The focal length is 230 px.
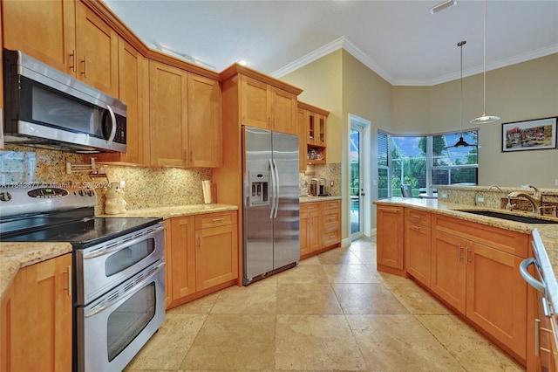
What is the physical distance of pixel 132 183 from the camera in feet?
7.98

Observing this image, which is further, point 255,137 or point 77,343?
point 255,137

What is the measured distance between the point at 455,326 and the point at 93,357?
2597 mm

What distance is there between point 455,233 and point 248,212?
6.63 feet

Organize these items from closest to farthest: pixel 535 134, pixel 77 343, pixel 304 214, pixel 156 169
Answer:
1. pixel 77 343
2. pixel 156 169
3. pixel 304 214
4. pixel 535 134

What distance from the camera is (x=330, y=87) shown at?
427cm

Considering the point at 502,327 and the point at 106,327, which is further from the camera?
the point at 502,327

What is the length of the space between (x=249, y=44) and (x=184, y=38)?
1.04m

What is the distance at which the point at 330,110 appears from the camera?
4270mm

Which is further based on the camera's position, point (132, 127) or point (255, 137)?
point (255, 137)

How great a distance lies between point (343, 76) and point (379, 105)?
1.50 m

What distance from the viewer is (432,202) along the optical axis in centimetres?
288

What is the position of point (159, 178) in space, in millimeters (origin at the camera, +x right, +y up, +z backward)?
(-1354, 84, -2650)

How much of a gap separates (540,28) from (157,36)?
601 cm

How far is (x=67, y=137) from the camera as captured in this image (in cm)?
143

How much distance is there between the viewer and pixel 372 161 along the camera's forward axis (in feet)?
16.0

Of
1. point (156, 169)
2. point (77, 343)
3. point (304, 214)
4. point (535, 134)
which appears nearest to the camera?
point (77, 343)

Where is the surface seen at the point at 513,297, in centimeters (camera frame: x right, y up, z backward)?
(154, -73, -154)

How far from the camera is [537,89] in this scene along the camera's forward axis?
4.39 metres

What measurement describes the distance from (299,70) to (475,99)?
3.90 m

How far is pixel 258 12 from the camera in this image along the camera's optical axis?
3.16 metres

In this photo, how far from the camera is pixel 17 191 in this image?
1472 mm

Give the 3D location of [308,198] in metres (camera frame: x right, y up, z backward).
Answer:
(0.48, -0.21, -3.80)
